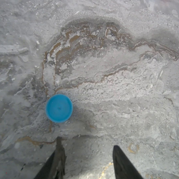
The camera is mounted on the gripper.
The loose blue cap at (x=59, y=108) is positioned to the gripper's left.
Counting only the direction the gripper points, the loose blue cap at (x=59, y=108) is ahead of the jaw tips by 0.030 m.
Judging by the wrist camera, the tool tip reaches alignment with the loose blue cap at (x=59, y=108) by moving up.
